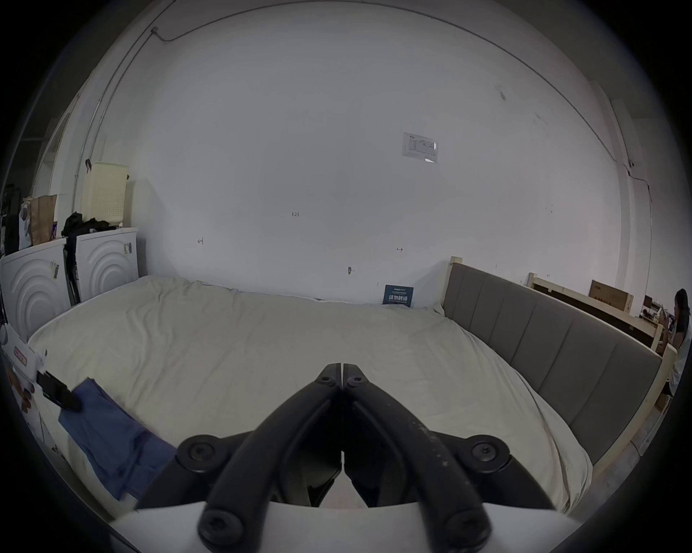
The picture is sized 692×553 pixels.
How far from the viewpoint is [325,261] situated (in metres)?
1.151

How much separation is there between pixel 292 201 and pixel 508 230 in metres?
1.448

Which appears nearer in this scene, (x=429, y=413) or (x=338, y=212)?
(x=429, y=413)

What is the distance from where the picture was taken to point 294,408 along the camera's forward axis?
0.216 feet

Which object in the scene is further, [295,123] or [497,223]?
[497,223]

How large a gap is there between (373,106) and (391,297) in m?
1.186

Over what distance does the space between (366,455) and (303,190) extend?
1.170m

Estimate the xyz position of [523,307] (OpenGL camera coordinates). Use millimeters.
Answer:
(594, -101, -512)

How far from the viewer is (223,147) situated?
38.23 inches

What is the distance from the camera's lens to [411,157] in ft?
3.376

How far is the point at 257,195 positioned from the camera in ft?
3.467

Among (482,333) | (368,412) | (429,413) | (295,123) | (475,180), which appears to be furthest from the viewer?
(475,180)

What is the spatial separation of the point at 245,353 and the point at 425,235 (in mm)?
1081

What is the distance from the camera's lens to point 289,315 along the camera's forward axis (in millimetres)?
875

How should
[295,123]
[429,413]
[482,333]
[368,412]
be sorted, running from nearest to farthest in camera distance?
[368,412] → [429,413] → [482,333] → [295,123]

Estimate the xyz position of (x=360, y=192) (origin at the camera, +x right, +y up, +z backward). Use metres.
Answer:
(0.082, 0.470, -1.074)

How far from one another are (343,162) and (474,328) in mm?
1079

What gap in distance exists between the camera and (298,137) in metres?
0.986

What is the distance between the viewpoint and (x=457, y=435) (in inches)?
12.78

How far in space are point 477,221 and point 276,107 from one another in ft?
4.775

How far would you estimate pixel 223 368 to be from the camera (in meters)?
0.465

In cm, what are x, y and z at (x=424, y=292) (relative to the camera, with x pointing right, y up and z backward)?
(48.3, -9.5, -120.8)

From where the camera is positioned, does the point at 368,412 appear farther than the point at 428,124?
No
